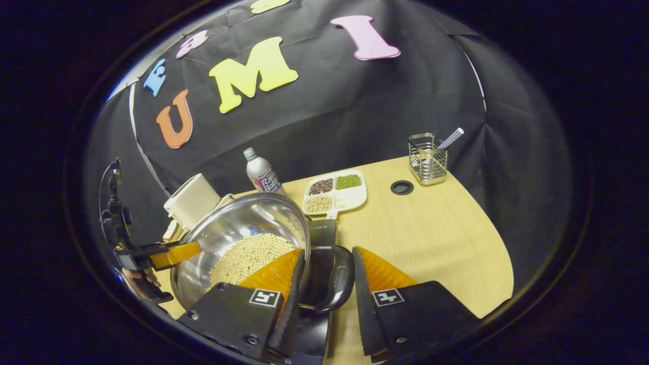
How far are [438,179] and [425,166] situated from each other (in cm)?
4.8

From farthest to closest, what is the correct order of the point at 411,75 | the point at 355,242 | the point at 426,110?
the point at 426,110, the point at 411,75, the point at 355,242

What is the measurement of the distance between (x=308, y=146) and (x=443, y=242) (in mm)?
546

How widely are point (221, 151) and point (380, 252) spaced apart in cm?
75.3

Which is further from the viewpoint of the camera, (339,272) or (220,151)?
(220,151)

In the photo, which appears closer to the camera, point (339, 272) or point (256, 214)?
point (339, 272)

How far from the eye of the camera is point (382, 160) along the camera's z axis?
0.599 meters

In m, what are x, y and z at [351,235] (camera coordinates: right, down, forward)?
(0.048, 0.109, 0.279)

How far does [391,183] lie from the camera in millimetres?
372

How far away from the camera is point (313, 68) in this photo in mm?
431

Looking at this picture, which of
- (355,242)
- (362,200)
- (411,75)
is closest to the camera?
(355,242)

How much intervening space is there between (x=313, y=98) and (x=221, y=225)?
510 millimetres

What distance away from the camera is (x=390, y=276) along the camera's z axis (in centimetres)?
8.0

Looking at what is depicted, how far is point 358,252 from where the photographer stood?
121mm

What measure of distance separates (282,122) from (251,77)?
0.873ft

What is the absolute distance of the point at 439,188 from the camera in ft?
0.973

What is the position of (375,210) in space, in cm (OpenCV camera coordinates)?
(10.2, 6.5, 31.4)

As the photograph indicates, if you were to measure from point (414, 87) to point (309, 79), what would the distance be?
36.6 centimetres

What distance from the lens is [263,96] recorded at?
0.506 metres

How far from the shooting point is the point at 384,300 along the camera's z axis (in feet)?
0.177

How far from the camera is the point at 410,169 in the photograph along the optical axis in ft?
1.251

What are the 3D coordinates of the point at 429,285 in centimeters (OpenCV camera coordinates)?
(5.7, 6.3, 5.6)

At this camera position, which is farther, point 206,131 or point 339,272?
point 206,131
